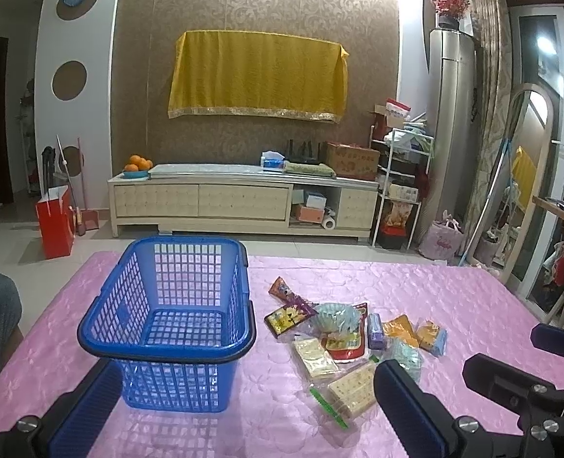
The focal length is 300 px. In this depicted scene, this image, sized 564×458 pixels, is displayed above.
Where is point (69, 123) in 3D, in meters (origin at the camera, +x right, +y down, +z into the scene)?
(-1.430, -0.811, 1.607)

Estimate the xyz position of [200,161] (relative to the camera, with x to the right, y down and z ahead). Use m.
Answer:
(-0.544, -0.472, 1.950)

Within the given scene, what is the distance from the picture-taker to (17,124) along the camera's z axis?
2.104 metres

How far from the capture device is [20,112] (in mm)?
2072

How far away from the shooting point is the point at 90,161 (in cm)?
175.1

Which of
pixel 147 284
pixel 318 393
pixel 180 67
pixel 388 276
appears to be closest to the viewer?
pixel 318 393

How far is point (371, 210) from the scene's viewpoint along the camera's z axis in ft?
6.216

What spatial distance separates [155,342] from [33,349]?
0.204 m

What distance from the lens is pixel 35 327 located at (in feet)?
1.133

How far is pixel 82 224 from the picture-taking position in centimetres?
166.4

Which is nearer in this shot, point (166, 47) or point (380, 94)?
point (166, 47)

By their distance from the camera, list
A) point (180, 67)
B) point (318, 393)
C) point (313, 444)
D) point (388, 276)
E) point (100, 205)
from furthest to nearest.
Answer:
point (100, 205) → point (180, 67) → point (388, 276) → point (318, 393) → point (313, 444)

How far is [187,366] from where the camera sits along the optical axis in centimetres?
24.0

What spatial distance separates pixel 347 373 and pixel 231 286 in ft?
0.742

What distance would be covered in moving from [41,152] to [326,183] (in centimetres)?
201.2

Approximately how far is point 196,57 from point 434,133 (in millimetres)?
1609

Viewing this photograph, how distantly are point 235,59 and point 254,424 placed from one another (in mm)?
1907

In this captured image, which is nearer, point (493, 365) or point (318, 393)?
point (493, 365)

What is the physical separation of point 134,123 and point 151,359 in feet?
6.474

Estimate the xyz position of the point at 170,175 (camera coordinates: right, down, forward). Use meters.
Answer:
(-0.627, -0.324, 1.610)

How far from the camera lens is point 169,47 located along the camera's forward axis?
5.292ft

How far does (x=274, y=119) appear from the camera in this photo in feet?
6.294

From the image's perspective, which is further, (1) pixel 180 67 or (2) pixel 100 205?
(2) pixel 100 205
